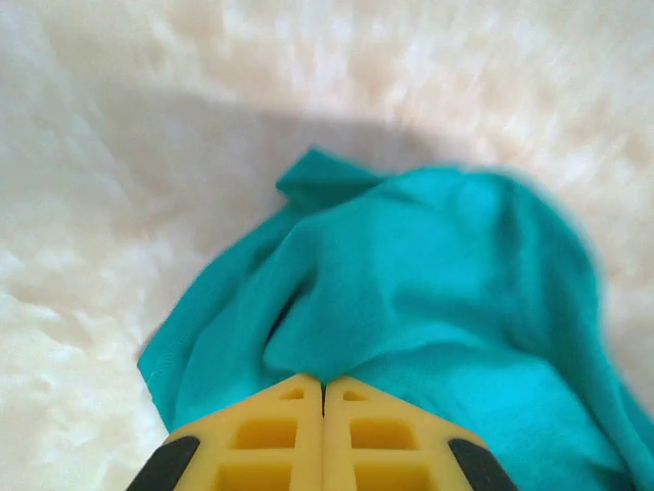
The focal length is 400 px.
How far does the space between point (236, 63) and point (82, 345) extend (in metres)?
0.20

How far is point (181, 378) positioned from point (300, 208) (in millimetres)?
125

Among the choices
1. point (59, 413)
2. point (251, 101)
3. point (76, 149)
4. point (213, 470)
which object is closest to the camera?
point (213, 470)

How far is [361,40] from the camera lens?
0.32 meters

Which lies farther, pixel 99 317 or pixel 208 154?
pixel 208 154

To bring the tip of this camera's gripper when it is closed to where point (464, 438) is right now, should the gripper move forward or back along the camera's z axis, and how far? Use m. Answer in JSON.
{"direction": "back", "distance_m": 0.029}

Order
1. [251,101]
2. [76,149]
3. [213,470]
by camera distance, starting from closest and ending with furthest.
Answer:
[213,470] → [76,149] → [251,101]

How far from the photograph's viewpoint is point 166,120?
10.13 inches

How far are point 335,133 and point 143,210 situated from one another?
0.14 metres

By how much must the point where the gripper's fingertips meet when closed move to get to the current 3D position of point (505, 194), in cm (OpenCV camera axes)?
(9.9, -6.3, 12.2)

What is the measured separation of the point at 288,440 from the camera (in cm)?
7.3

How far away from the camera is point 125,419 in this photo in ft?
0.71

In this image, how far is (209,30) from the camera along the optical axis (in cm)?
27.9

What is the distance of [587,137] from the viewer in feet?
1.21

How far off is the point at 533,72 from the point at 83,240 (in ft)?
1.29

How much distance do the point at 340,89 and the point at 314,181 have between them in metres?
0.09

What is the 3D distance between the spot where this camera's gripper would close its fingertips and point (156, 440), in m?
0.17

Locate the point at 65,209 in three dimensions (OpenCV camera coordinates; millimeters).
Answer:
(-147, -23, 230)

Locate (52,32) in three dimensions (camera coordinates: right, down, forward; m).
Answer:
(-0.167, -0.135, 0.247)

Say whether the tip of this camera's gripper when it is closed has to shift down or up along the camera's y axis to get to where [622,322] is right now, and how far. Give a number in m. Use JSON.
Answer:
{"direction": "down", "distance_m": 0.028}

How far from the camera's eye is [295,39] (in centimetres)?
29.7

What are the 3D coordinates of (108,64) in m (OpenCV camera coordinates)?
(-0.135, -0.117, 0.254)

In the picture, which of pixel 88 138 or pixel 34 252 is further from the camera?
pixel 88 138

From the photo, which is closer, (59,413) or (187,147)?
(59,413)

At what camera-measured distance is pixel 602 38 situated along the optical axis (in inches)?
15.89

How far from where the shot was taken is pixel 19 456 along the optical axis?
7.92 inches

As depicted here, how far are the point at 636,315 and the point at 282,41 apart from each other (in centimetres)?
36.9
